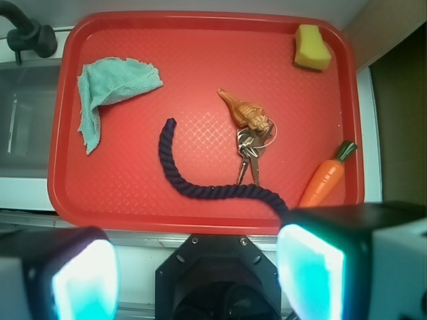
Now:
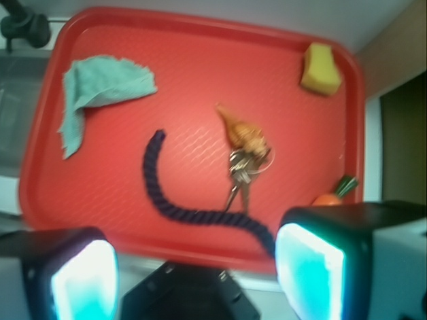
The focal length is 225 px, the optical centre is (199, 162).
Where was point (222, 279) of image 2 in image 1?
[244, 243]
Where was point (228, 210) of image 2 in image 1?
[241, 183]
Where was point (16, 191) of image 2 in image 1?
[46, 189]
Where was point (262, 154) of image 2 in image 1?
[265, 130]
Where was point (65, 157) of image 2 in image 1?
[87, 153]
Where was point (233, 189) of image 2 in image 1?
[243, 164]
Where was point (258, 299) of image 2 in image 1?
[277, 262]
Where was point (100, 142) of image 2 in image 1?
[118, 136]
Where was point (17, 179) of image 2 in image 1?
[44, 179]
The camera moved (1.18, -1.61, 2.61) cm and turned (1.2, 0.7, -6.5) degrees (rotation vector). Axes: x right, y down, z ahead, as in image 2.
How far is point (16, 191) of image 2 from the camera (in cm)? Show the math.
In image 1: (46, 189)
Lens distortion: too large to triangulate
Estimated depth ~ 25.9 cm
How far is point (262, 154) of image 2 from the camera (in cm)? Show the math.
In image 1: (265, 130)
Lens distortion: small
With the camera's turn undone = (265, 130) rotated by (-1.2, -0.7, 6.5) degrees = (265, 142)
Parallax in y = 142 - 154 = -12 px
Pixels from centre = 142 - 162 = -20 px
Depth = (focal length * move down - pixels from centre * move ahead) / parallax = (225 * (-1.61) - (-20) * 2.61) / (-12) = (-362.25 - (-52.2)) / (-12) = -310.05 / (-12) = 25.8 cm
